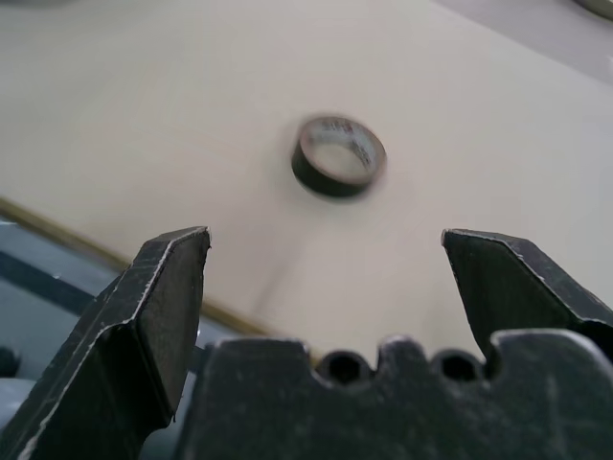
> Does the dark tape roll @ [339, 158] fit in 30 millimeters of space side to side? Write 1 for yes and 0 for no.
0
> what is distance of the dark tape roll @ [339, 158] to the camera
227 millimeters
